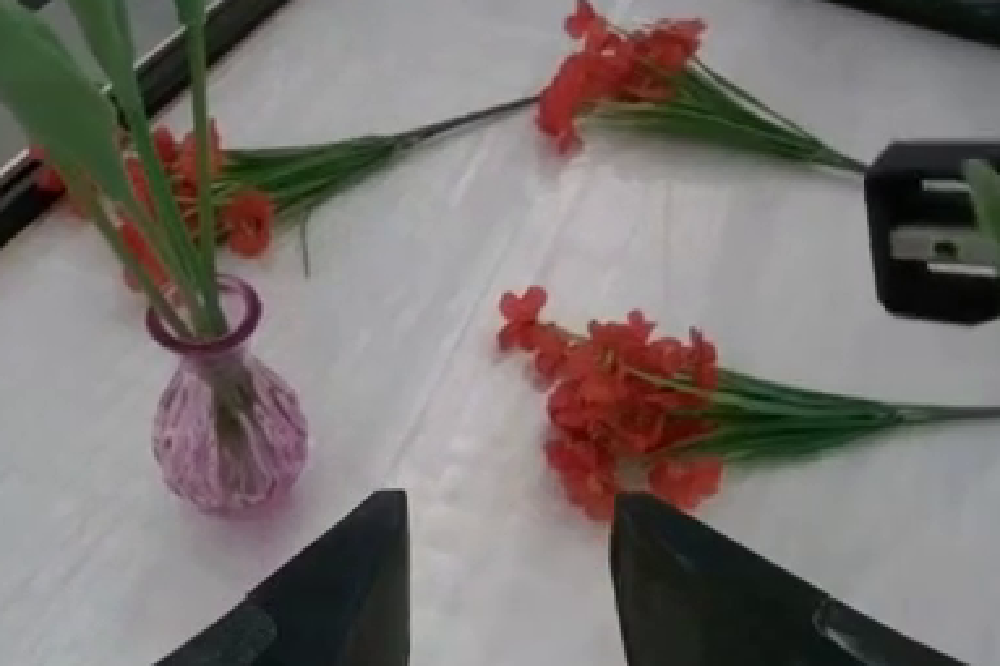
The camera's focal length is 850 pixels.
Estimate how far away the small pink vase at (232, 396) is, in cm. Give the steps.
Actual size ≈ 5.1 cm
Edge pixels: (154, 426), (281, 378)
Size in pixels = sqrt((281 - 154)^2 + (426 - 378)^2) = 136 px
Distance = focal length * actual size / size in pixels = 850 * 5.1 / 136 = 31.9 cm
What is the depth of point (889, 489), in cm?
38.8
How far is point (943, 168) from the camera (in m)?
0.228
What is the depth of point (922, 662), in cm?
6.3
